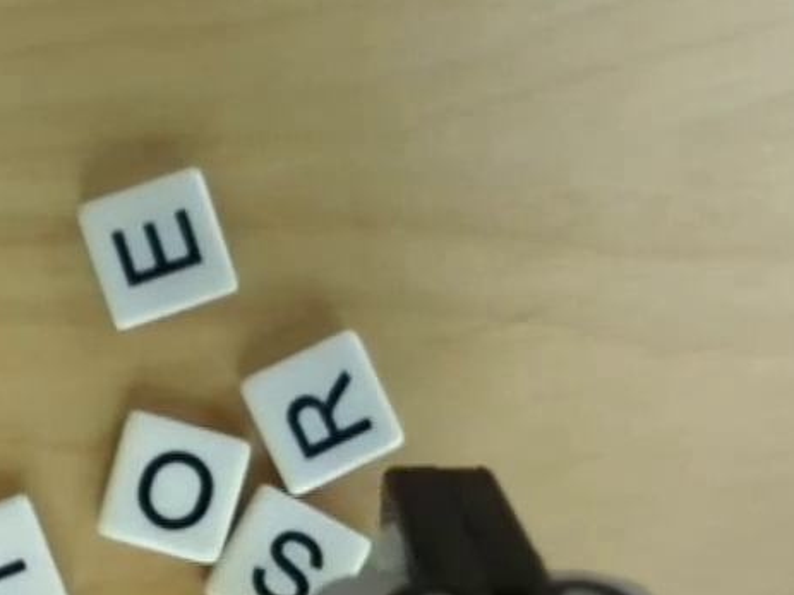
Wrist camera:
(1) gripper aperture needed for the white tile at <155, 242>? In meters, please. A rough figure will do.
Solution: 0.02
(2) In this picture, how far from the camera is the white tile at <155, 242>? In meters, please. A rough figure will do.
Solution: 0.18
